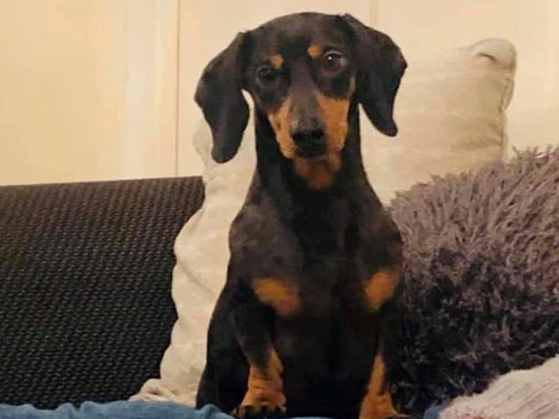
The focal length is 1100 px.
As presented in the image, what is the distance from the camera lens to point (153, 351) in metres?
1.30

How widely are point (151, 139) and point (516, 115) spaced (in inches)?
23.0

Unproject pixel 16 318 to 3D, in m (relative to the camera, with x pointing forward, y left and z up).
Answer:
(1.30, 0.31, -0.13)

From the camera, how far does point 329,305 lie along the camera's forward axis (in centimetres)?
91

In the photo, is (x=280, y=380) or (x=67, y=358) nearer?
(x=280, y=380)

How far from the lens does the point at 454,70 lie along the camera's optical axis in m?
1.22

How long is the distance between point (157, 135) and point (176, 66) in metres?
0.11

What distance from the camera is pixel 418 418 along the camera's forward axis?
0.95m

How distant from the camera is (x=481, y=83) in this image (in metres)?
1.22

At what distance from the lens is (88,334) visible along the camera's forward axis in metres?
1.32

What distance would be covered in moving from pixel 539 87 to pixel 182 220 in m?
0.52

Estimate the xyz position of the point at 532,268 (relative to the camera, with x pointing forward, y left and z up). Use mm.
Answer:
(945, -217, -50)

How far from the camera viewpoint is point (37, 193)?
1396 mm

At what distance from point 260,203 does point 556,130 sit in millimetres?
648

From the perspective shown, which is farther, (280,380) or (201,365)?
(201,365)

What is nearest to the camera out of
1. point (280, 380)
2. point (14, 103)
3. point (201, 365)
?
point (280, 380)

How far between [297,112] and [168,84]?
88cm

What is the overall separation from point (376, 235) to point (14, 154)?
40.4 inches

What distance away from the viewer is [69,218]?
137 centimetres

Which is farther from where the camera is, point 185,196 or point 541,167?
point 185,196

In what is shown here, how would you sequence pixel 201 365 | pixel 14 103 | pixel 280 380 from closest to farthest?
1. pixel 280 380
2. pixel 201 365
3. pixel 14 103

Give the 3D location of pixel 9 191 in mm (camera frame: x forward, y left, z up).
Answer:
(1403, 342, 23)

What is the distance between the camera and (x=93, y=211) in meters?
1.37
